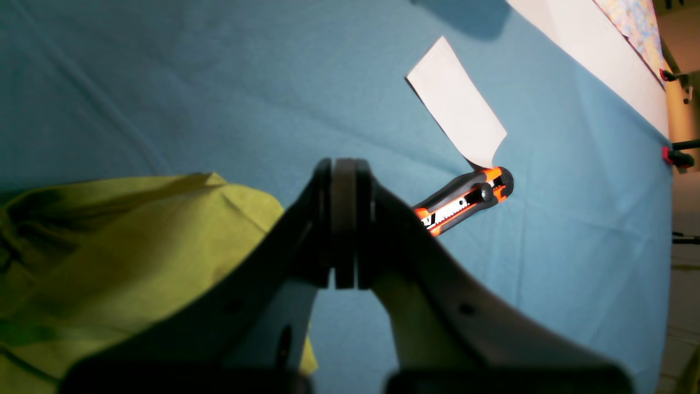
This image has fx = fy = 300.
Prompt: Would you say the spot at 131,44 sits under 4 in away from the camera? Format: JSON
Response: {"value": false}

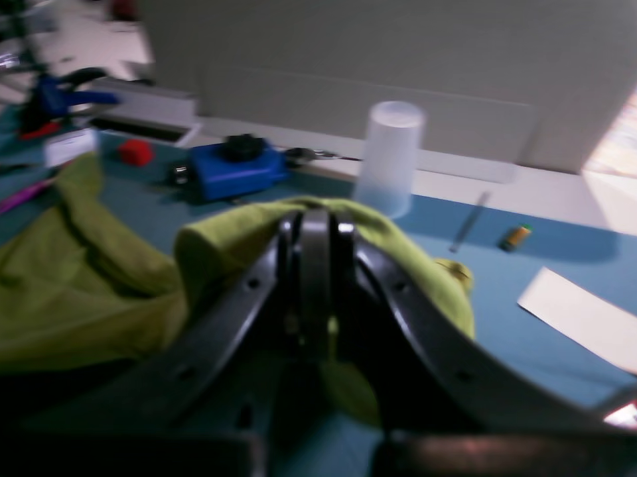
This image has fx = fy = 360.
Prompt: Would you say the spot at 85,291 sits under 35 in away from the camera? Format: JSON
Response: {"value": true}

